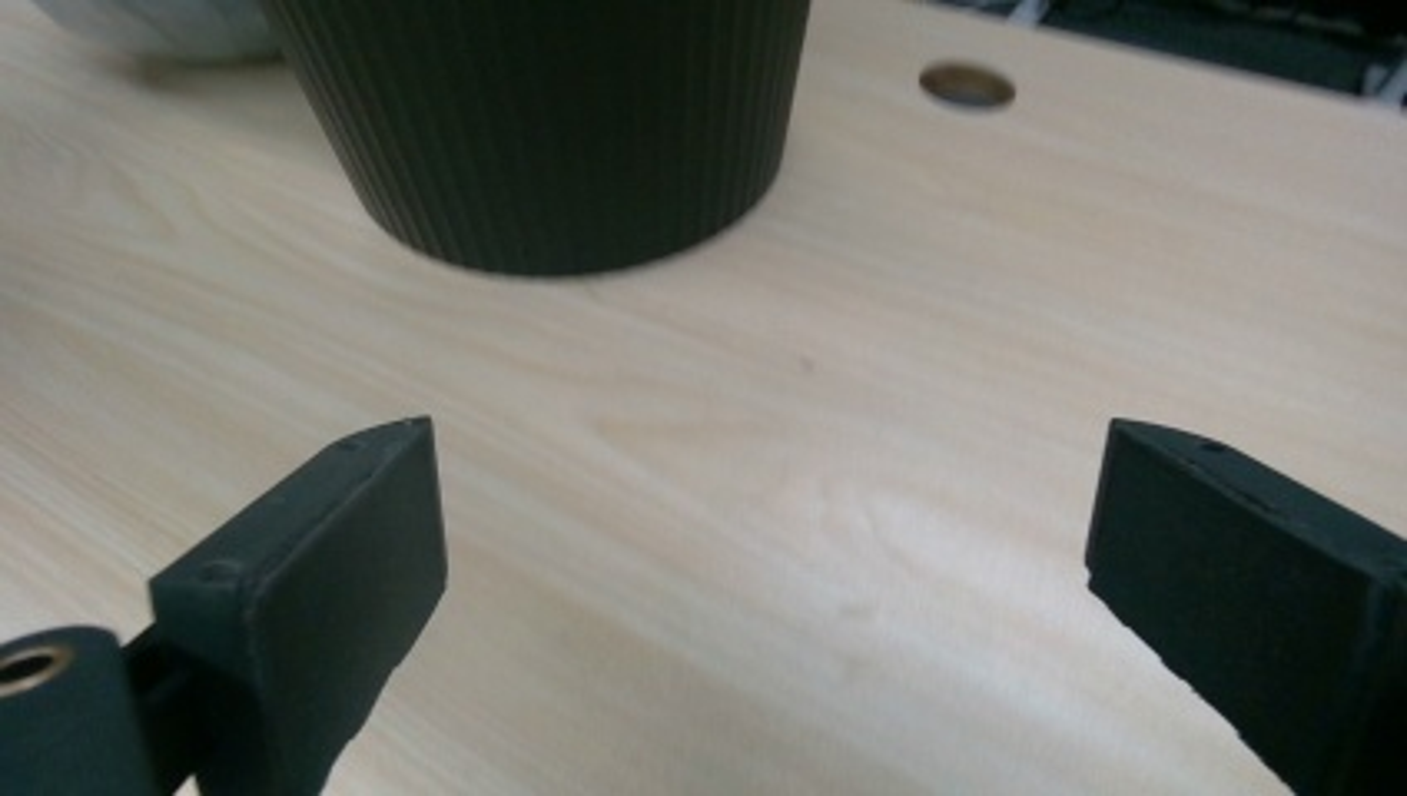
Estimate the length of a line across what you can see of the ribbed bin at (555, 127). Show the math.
True size ≈ 17.0 cm
Edges: (330, 137), (784, 137)
Size in the image = 784 − 330 = 454 px
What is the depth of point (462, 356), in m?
0.252
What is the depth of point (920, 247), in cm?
29.3
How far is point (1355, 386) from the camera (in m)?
0.251
